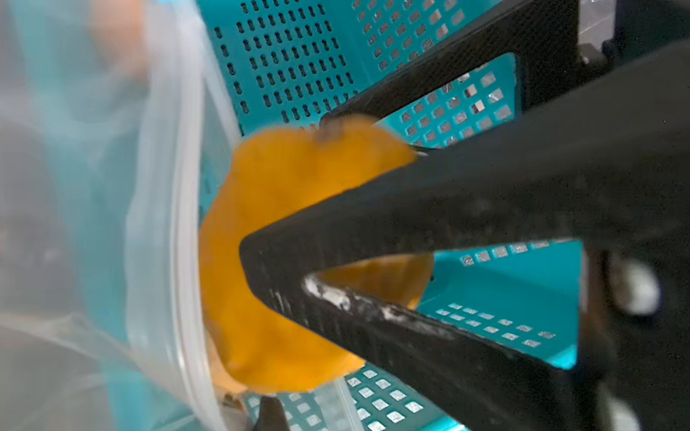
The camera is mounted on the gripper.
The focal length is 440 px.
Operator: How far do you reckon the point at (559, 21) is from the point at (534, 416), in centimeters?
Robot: 9.9 cm
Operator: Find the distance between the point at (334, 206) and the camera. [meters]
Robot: 0.084 m
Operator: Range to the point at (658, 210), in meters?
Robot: 0.058 m
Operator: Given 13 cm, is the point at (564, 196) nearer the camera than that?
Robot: yes
